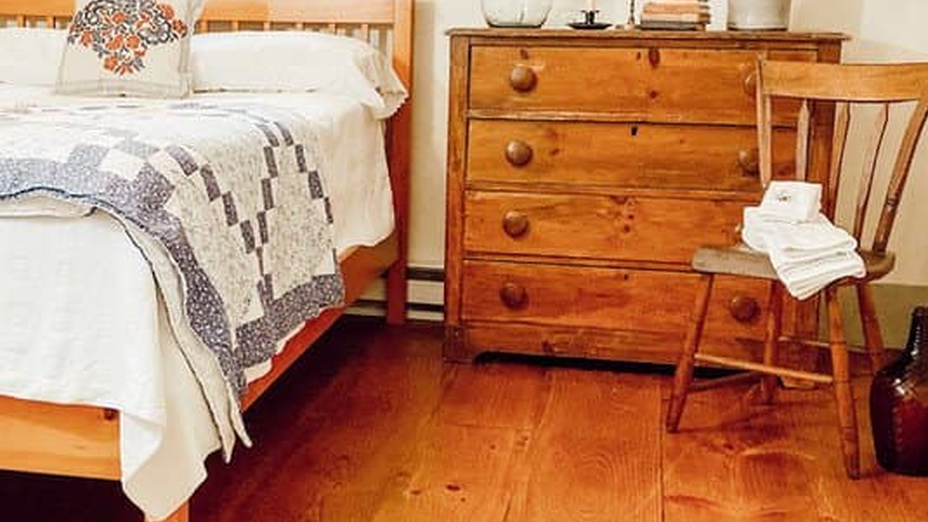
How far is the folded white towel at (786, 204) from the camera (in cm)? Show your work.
Opposite edges: (758, 204), (822, 204)
Physical size ≈ 14.3 cm
Apparent size = 822 - 758 = 64 px
Focal length ≈ 1130 px
Depth = focal length × physical size / apparent size = 1130 × 14.3 / 64 = 252.5 cm
